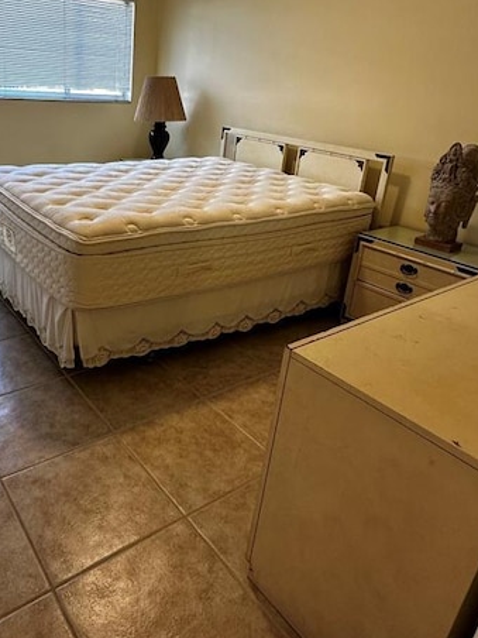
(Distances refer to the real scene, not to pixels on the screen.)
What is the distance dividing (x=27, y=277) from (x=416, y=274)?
77.4 inches

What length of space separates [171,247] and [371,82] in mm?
1873

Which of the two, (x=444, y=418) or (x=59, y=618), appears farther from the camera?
(x=59, y=618)

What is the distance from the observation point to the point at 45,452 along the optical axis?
1752 millimetres

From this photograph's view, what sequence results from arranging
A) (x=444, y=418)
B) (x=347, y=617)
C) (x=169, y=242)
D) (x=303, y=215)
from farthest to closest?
(x=303, y=215) > (x=169, y=242) > (x=347, y=617) > (x=444, y=418)

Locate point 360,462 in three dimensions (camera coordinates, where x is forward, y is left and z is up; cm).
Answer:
(110, -24, -29)

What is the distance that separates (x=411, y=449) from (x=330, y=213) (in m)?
1.92

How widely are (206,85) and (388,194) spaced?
1967 mm

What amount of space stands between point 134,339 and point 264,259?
0.78m

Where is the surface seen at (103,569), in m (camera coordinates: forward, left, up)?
(1.42, 0.40, -0.71)

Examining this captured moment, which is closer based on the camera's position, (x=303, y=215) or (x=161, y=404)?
(x=161, y=404)

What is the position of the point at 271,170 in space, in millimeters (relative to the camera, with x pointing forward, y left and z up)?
(3551, -211, 1117)

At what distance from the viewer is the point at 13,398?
1.97 metres

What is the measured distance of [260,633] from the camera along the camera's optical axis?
1.37 meters

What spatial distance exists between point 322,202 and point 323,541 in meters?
1.93

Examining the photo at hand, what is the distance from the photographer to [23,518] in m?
1.50

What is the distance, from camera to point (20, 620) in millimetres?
1254

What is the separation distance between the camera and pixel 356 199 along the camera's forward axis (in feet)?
9.51

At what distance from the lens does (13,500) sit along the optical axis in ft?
5.09

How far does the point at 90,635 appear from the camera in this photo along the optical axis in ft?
4.15

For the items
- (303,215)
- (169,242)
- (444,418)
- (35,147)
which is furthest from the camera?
(35,147)

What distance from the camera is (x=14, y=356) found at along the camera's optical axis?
2.24m

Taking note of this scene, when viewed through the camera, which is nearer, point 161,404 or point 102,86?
point 161,404
